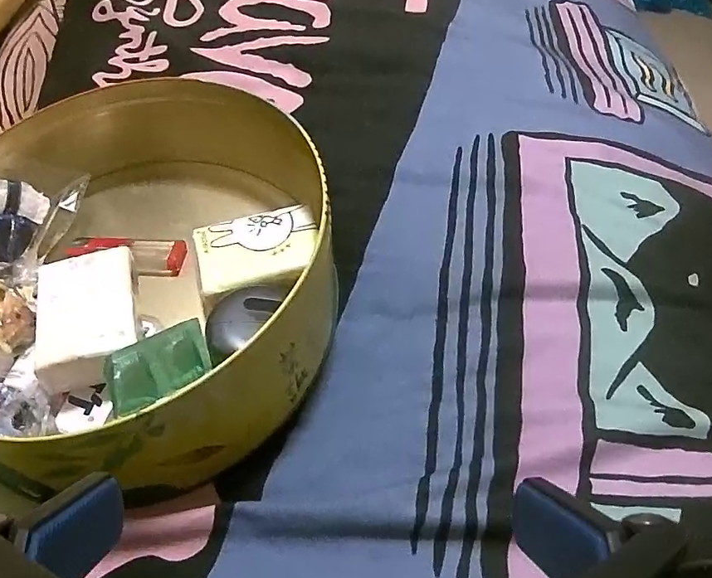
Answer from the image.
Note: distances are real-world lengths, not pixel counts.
As the crow flies, the point at <97, 174> to the point at <478, 187> is 28.0 centimeters.
The point at <421, 206> lies at a distance from the point at <367, 503> of about 20.6 centimeters.
In camera coordinates, the point at <367, 503> has a depth of 28.0 centimeters.
The camera sees the point at <421, 206> at a depth of 40.9 centimeters.
Of the point at <478, 187> and the point at <219, 288>, the camera is farther from the point at <478, 187>.
The vector from the point at <161, 310> to the point at <15, 176> has a length of 14.7 centimeters.
Relative to the camera, the point at <97, 174> is deeper than the point at <15, 176> by 6.0 centimeters.
